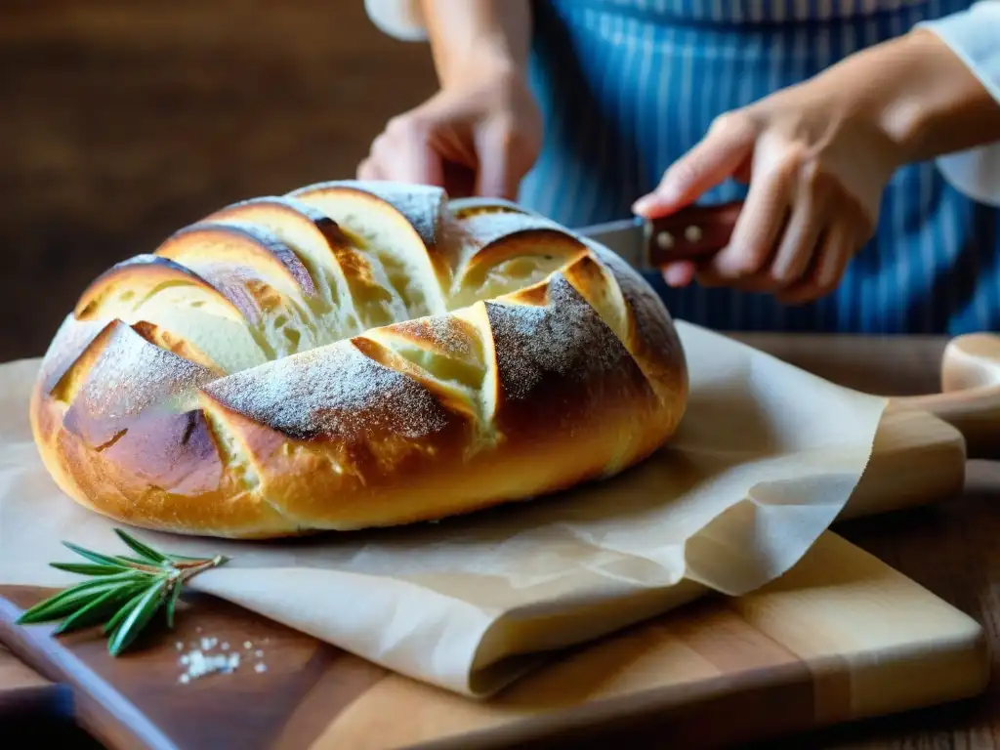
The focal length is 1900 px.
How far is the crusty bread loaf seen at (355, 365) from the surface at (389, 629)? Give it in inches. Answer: 4.6 inches
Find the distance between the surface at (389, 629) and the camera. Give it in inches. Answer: 27.5 inches
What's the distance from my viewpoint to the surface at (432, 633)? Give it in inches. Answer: 27.2 inches
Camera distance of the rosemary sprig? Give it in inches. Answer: 28.4 inches
